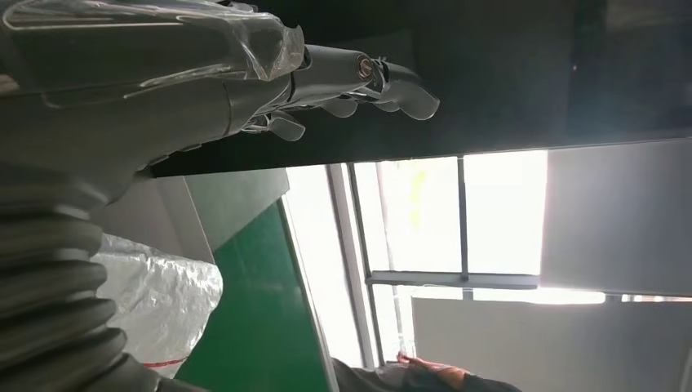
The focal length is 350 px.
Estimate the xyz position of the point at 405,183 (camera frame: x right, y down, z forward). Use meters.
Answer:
(0.370, -0.062, 2.198)

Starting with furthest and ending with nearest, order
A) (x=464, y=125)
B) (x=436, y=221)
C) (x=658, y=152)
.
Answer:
(x=436, y=221), (x=658, y=152), (x=464, y=125)

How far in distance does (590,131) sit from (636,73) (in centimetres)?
4.0

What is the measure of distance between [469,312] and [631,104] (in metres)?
2.22

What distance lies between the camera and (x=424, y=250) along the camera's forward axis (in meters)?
2.32

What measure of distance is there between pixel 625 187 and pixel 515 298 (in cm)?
85.0

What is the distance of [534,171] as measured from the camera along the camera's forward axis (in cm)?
187.6

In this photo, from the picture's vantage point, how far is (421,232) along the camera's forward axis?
2280mm

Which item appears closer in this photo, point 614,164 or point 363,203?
point 614,164

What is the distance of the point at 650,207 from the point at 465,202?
84.7 centimetres

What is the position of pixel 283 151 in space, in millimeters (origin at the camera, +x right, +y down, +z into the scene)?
(-55, -36, 307)

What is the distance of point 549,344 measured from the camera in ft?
6.72

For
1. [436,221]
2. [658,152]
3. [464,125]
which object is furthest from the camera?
[436,221]

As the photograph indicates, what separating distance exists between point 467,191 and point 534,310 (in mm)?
804

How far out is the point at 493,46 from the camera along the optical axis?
0.749ft

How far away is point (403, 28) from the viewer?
0.24 metres

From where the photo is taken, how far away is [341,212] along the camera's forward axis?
2398 mm

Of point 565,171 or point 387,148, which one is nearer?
point 387,148

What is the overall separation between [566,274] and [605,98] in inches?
79.10

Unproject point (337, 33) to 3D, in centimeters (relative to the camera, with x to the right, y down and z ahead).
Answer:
(-0.7, -11.6, 25.5)

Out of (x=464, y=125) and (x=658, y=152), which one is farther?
(x=658, y=152)

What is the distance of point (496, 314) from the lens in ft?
7.01

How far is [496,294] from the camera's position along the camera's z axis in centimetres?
213.0
